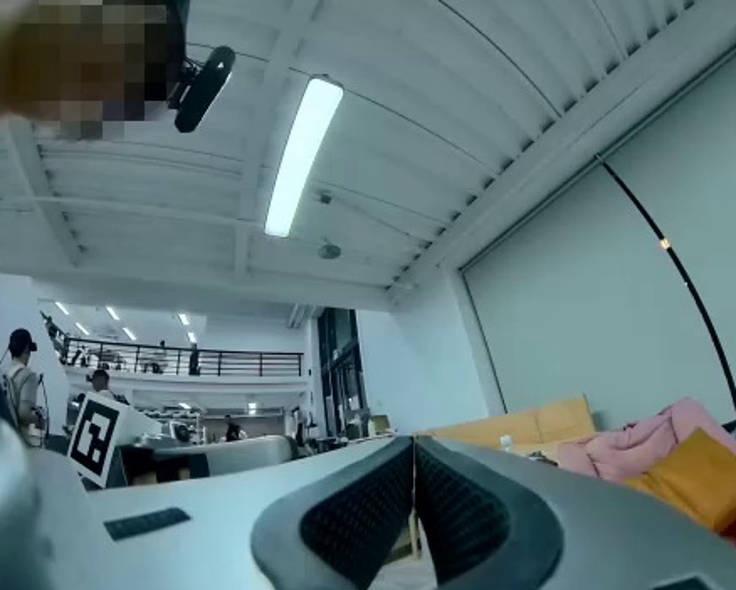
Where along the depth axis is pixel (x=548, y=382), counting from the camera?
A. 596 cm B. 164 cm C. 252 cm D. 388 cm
B

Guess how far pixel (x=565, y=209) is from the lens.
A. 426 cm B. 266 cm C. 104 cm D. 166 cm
D

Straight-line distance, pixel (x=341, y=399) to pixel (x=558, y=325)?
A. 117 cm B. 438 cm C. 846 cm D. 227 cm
B

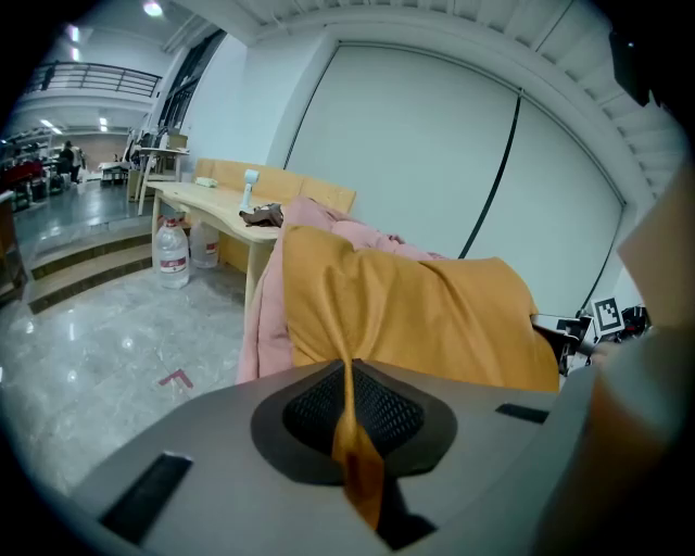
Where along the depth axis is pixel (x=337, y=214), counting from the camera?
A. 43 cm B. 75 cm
A

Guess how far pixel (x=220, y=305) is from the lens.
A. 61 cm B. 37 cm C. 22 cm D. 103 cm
D

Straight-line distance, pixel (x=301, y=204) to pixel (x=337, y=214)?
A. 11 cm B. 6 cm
A

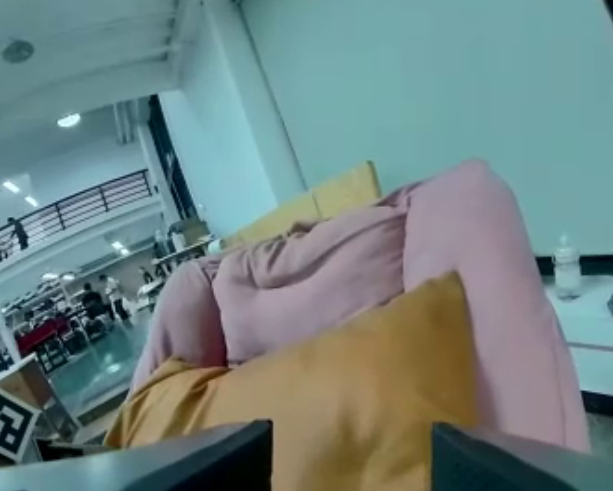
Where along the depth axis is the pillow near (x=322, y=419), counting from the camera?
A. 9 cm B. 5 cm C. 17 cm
C

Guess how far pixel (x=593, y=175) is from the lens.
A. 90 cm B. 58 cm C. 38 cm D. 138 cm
B

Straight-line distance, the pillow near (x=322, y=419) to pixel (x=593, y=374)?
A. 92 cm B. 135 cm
A

